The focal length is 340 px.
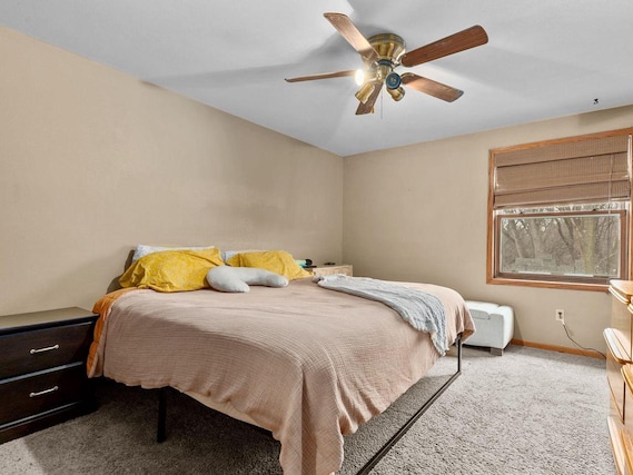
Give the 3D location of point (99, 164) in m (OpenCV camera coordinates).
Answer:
(-1.72, -0.58, 2.77)

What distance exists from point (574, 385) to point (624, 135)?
2.41m

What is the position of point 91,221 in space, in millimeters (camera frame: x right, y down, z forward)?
(-1760, -122, 2732)

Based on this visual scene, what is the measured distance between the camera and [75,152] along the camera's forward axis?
2.64 m

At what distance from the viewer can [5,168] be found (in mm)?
2337

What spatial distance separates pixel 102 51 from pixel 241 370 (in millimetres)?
2605

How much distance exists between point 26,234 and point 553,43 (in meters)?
3.83

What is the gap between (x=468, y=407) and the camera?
2279mm

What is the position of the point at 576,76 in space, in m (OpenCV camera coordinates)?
(2.10, -1.30, 2.67)

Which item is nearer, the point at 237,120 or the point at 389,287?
the point at 389,287

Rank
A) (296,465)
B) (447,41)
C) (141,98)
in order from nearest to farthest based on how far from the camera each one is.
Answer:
(296,465)
(447,41)
(141,98)

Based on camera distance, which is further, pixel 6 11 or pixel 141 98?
pixel 141 98

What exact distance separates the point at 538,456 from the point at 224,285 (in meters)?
2.20

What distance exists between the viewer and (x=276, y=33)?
7.41 feet

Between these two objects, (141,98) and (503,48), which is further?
(141,98)

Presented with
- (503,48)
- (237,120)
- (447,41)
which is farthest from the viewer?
(237,120)

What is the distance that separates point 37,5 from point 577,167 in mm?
4642

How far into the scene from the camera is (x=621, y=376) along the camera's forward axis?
147 cm

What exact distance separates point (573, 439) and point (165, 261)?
2.94 m

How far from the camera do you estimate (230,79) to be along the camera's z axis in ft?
9.63

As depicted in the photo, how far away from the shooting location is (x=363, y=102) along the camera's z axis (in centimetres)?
264

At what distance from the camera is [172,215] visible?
3265 millimetres

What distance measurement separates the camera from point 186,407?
2266 mm
